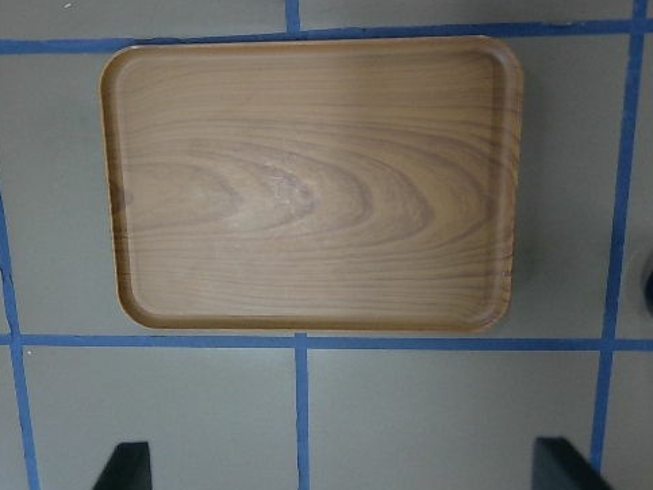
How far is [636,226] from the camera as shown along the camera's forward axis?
0.49m

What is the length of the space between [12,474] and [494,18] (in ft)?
1.81

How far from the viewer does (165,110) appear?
467 mm

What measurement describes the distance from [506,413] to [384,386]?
10.2 cm

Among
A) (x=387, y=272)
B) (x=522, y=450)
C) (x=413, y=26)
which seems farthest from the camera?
(x=522, y=450)

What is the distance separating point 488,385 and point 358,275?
141mm

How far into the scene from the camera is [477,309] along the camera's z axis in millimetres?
501

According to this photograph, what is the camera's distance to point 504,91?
45.9 centimetres

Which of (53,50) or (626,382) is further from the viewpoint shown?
(626,382)

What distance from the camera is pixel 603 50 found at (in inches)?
17.90

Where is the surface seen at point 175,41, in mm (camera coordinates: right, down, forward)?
(-112, -151, 456)

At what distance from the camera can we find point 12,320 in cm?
51.4

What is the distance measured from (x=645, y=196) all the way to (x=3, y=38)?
497mm

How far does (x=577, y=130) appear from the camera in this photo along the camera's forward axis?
0.47m

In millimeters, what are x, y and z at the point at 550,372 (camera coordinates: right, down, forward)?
(179, 102, 517)

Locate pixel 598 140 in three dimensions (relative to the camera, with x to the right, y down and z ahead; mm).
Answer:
(199, -77, 470)

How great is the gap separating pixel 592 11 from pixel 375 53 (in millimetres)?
154

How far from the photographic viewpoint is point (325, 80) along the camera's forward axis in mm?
461

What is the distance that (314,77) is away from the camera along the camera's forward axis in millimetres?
460

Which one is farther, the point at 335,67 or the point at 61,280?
the point at 61,280

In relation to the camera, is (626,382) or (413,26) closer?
(413,26)

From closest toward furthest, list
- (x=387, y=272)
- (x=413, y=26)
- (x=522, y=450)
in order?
1. (x=413, y=26)
2. (x=387, y=272)
3. (x=522, y=450)
